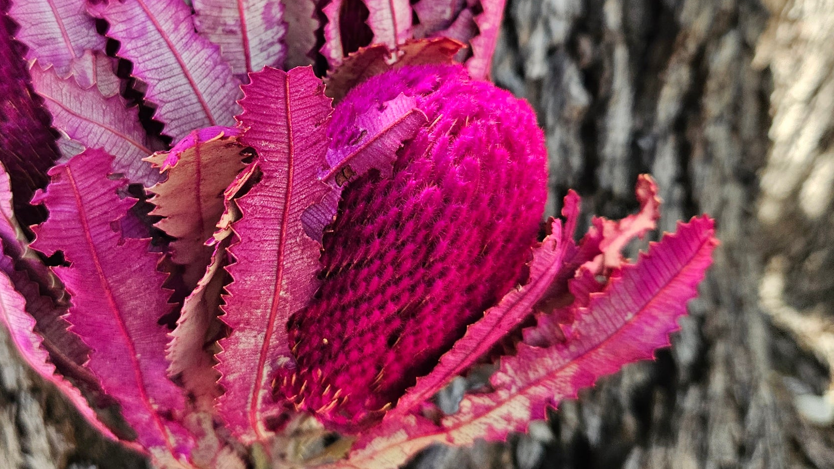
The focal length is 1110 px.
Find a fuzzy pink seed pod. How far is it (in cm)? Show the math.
Location: (418, 243)
Edge pixels: (327, 420), (495, 86)
Size in the image = √((495 − 327)² + (420 − 86)²) = 374 px
Physical size ≈ 9.1 cm
Distance from the camera = focal length × physical size ÷ size in the image = 1110 × 9.1 ÷ 374 = 27.0 cm
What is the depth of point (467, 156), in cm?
26.2
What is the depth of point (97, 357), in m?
0.276
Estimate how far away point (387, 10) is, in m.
0.305
